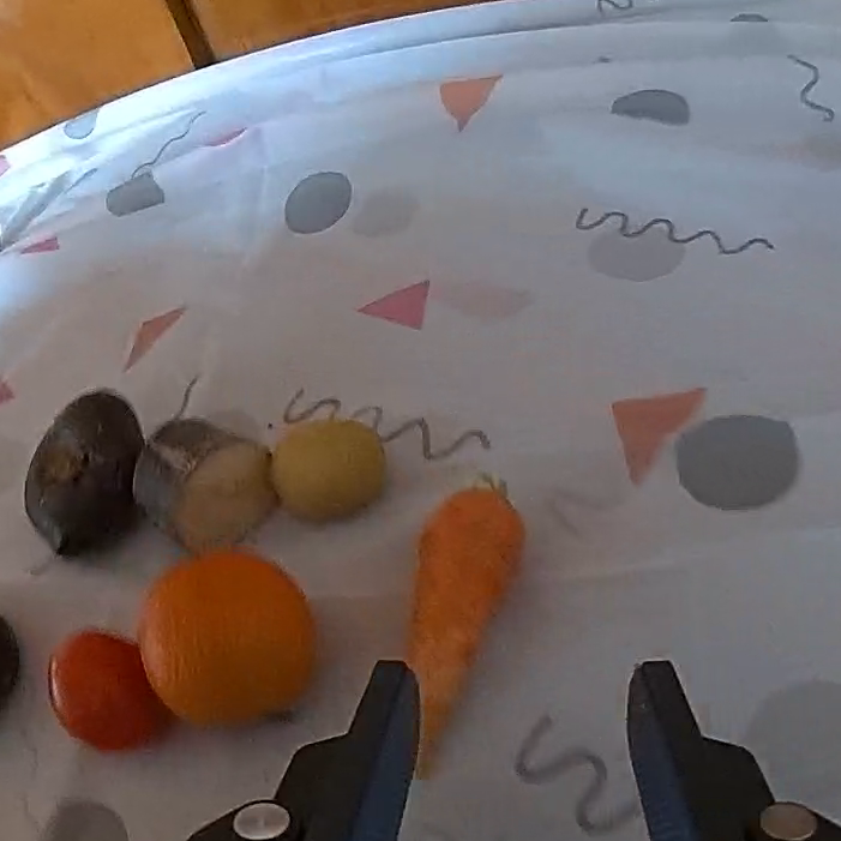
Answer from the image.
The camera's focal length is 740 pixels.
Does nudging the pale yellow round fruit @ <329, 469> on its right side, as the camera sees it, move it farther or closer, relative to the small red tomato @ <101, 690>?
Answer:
closer
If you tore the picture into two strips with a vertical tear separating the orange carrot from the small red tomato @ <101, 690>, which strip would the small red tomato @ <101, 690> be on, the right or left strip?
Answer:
left
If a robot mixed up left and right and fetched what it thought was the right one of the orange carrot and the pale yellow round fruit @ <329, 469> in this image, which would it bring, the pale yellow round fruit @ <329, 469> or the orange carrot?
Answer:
the pale yellow round fruit
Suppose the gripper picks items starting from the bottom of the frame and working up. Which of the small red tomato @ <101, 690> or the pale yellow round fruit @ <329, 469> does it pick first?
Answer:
the small red tomato
